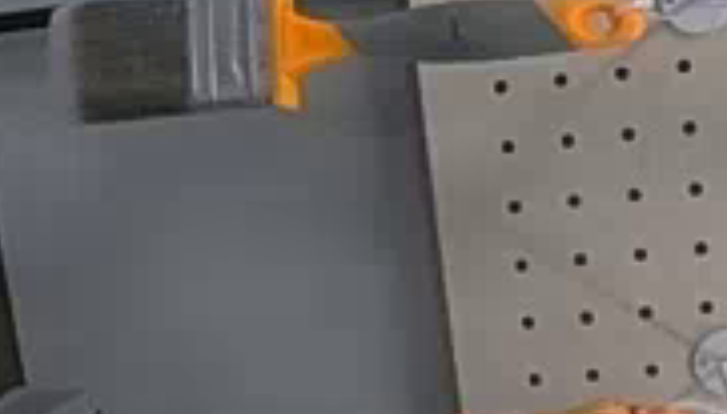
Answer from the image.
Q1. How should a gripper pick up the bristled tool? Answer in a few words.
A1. By the handle, avoiding the bristles

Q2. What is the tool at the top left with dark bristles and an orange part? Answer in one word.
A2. Brush

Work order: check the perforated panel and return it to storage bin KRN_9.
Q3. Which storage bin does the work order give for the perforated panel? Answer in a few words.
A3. Bin KRN_9

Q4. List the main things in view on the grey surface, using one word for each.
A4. Brush, board

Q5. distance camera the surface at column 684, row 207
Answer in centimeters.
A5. Its depth is about 39.6 cm.

